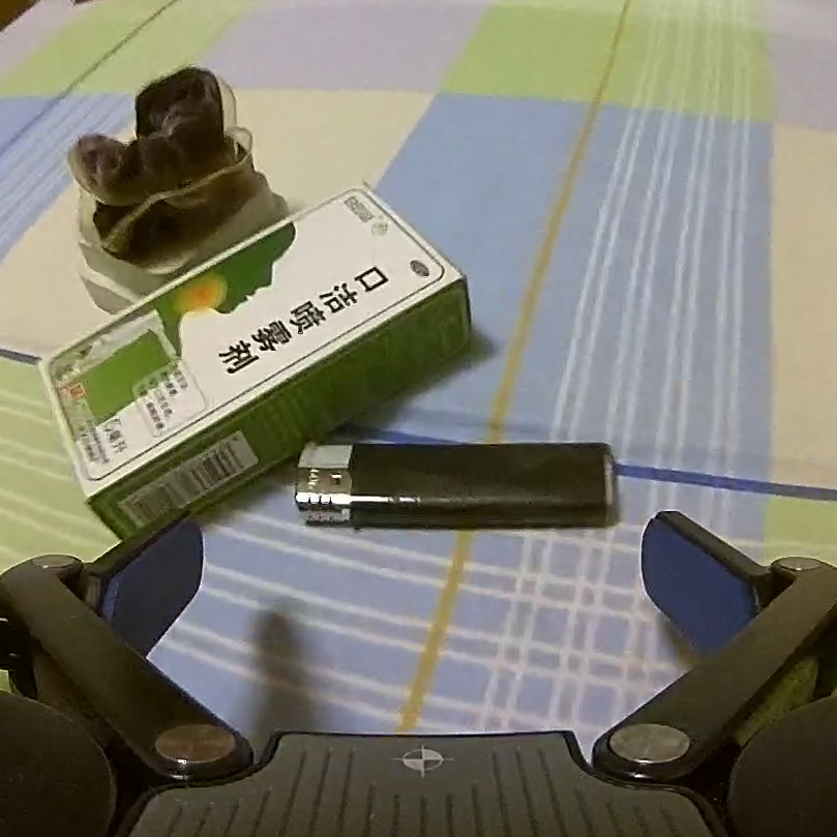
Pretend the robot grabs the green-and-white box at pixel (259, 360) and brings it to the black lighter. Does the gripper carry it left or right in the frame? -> right
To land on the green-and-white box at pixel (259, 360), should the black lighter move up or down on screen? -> up
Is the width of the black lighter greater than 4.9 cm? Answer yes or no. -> no
